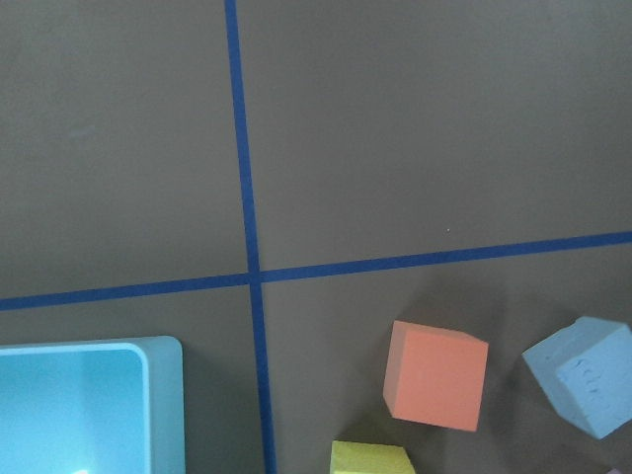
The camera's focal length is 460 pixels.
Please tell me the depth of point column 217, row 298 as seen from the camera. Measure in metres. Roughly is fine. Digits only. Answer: 0.39
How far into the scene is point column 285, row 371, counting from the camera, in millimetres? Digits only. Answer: 387
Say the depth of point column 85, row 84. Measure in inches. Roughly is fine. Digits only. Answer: 16
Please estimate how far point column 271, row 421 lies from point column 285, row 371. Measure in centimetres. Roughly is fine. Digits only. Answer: 4
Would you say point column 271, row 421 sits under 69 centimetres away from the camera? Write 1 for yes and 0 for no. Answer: 1
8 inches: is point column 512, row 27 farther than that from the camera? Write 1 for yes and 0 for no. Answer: 1
